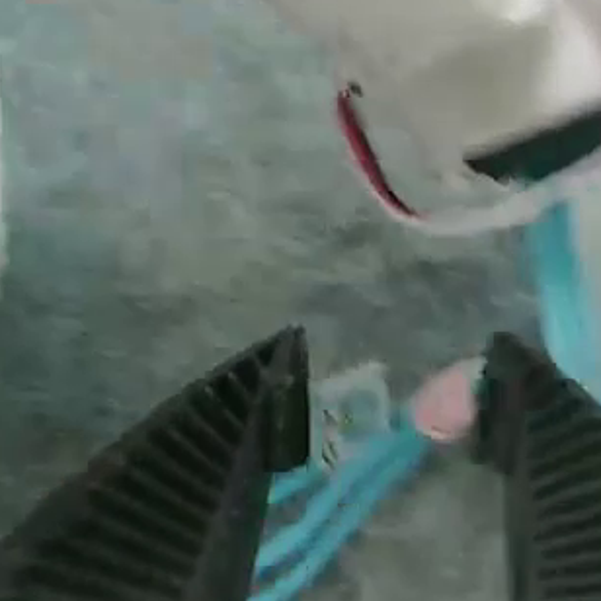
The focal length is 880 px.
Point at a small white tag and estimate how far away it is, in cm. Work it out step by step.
Location: (354, 408)
Endpoints: (352, 369), (352, 457)
Apparent size = 457 - 369 = 88 px
Real size ≈ 2.8 cm
Distance from the camera = focal length · real size / apparent size = 880 · 2.8 / 88 = 28.0 cm
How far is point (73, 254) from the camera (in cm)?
27.5
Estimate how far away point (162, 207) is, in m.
0.288
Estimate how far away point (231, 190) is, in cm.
29.7
